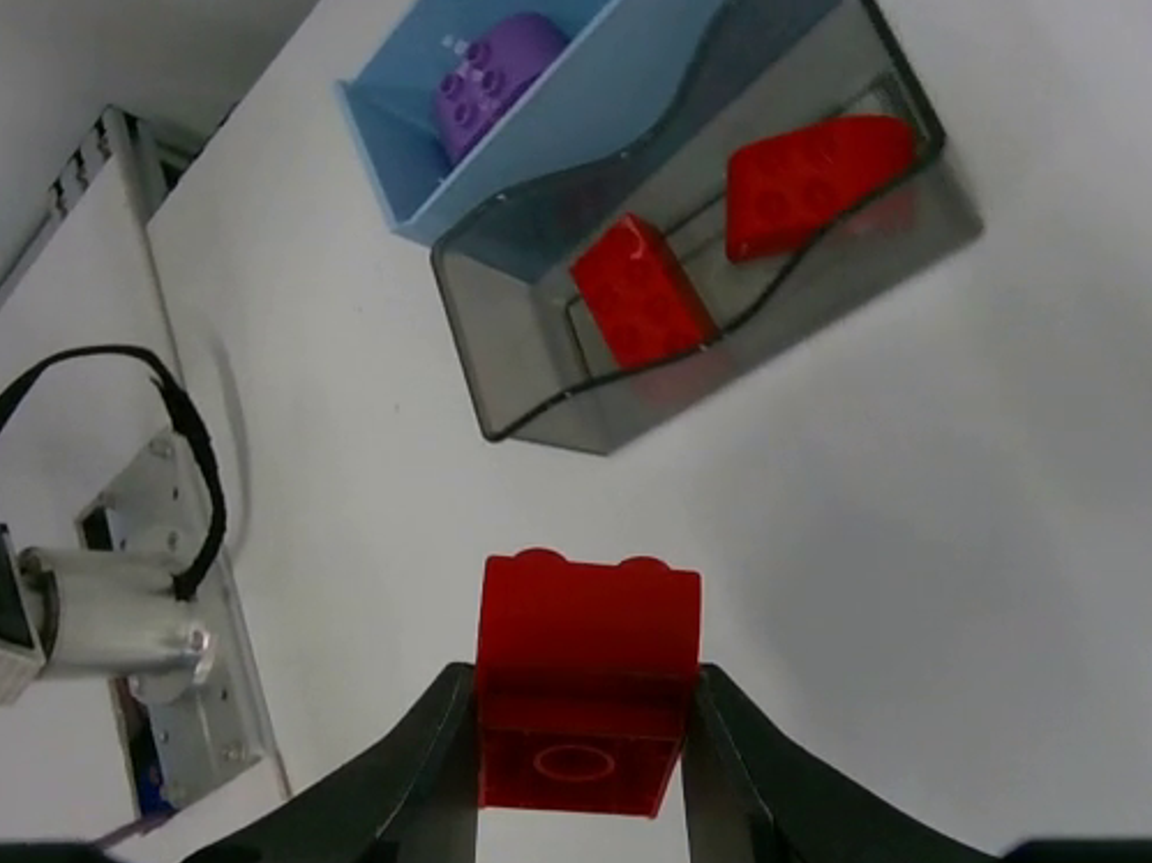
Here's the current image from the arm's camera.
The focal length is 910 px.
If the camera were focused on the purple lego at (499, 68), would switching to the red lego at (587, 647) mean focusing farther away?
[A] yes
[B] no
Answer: [B] no
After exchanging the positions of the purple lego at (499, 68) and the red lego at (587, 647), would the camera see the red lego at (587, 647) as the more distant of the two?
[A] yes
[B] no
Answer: [A] yes
